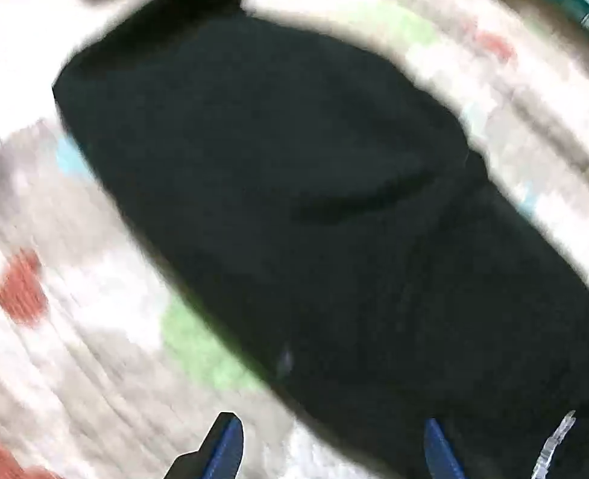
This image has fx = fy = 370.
hey which is further back, the point at 191,289 or the point at 81,163 The point at 81,163
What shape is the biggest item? Long and broad, with curved edges
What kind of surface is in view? Pale fabric with colored patches
Is the point at 406,357 farther from the camera than the point at 410,11? No
What distance is the black pants at 314,221 from the camera at? Approx. 0.189 meters
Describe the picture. A dark piece of clothing, possibly pants, lies across a pale, blurry cloth with red, green and blue patches, with dark gripper tips at the bottom edge.
what is distance between the point at 345,148 and the black pants at 314,221 Approx. 0.052 meters
